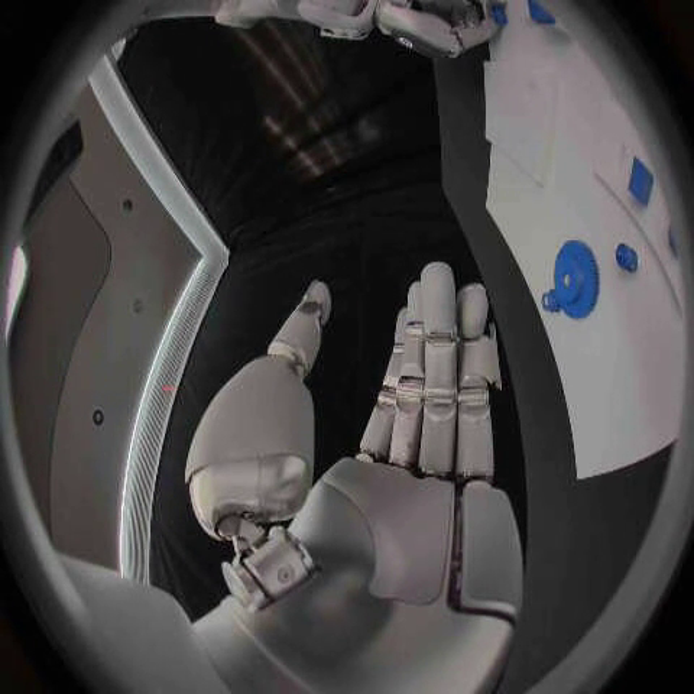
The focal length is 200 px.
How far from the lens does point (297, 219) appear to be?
1282 mm

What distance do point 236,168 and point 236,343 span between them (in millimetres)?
927

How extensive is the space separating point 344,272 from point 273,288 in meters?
0.454

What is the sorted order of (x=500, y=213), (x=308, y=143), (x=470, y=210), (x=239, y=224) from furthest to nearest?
(x=239, y=224)
(x=308, y=143)
(x=470, y=210)
(x=500, y=213)

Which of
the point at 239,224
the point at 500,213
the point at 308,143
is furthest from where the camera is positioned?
the point at 239,224

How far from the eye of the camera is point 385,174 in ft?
3.350

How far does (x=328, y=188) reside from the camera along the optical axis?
3.787 ft

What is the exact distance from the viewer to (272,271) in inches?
46.10

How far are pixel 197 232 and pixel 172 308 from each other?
497 millimetres

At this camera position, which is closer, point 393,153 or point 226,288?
point 393,153

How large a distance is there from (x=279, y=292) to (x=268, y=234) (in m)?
0.591

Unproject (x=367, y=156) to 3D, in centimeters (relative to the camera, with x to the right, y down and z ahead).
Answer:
(11.3, -92.3, 98.2)

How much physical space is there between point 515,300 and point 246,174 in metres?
1.484

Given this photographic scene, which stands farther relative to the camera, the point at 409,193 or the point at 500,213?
the point at 409,193

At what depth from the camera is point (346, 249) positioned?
1.005 meters

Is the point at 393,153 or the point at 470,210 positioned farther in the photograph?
the point at 393,153

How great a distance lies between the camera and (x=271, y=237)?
133.5cm

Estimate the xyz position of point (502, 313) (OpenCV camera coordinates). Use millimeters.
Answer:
(290, -51, 304)

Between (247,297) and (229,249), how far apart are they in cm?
61.4

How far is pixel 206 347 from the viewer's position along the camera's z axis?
3.820 ft

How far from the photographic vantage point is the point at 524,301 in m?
0.223

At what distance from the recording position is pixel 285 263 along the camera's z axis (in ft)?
3.774

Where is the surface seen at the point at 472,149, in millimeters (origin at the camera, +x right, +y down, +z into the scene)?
(253, -326, 280)
